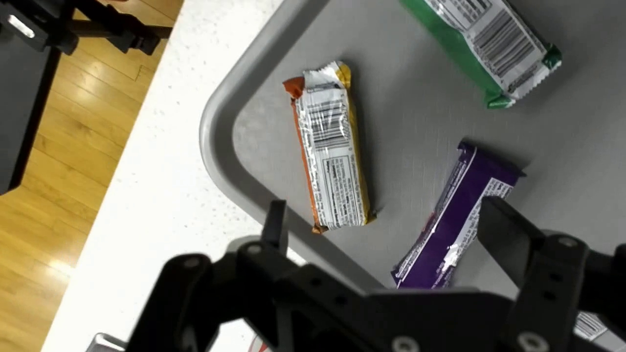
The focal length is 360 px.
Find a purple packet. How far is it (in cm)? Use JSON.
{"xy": [450, 220], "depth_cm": 26.0}
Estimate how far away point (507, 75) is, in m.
0.22
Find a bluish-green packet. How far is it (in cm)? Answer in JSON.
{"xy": [590, 324], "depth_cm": 28.1}
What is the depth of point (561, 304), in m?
0.08
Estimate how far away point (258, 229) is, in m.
0.30
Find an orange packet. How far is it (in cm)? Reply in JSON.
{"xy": [332, 151], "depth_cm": 24.2}
